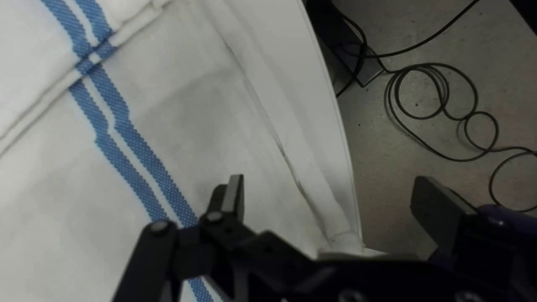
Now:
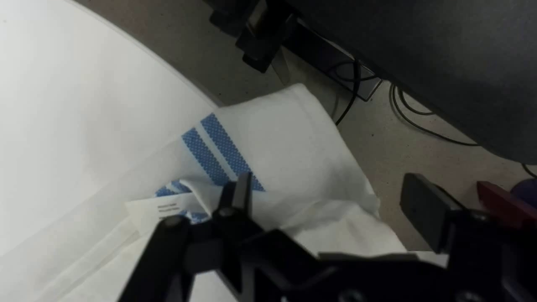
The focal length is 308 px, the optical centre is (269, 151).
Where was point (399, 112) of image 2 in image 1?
[390, 109]
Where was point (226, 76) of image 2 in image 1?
hidden
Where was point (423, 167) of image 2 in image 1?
[399, 169]
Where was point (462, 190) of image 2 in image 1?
hidden
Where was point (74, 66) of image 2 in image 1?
out of view
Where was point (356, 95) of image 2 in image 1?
[355, 79]
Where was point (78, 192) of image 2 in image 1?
out of view
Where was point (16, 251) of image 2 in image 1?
out of view
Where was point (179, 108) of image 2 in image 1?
out of view
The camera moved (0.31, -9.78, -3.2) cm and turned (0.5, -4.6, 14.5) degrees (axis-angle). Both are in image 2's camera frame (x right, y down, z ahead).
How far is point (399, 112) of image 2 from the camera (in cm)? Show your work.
Match in image 1: (390, 109)
Lens distortion: small
With the camera's turn undone = (390, 109) rotated by (-0.5, 4.6, -14.5) degrees = (404, 77)
Disparity in y = 77 - 112 = -35 px
Pixels from centre = 77 - 151 = -74 px
Depth = (focal length · move down - pixels from centre · move ahead) / disparity = (308 · (-9.78) - (-74) · (-3.2)) / (-35) = (-3012.24 - 236.8) / (-35) = -3249.04 / (-35) = 92.8 cm
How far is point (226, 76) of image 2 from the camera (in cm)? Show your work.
Match in image 1: hidden, so can't triangulate
Depth by eye ≈ 92.6 cm
